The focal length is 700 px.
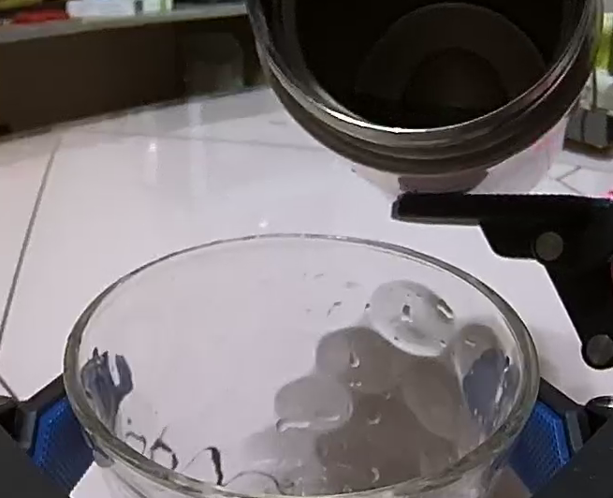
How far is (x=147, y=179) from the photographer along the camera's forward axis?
45.9 cm

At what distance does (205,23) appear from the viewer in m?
1.354

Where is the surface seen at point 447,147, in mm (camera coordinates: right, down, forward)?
(30, -22, 147)

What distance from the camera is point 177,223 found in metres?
0.387

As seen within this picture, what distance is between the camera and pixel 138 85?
1424 millimetres

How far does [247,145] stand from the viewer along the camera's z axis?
53.2 cm

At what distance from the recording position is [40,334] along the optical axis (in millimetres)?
272

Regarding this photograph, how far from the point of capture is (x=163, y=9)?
3.677ft

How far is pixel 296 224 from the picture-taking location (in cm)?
38.8

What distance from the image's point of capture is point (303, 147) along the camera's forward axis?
1.717 feet

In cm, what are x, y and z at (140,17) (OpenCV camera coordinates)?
(-27.5, -38.1, 109.0)

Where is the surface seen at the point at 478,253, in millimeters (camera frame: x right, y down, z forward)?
(87, 3, 348)
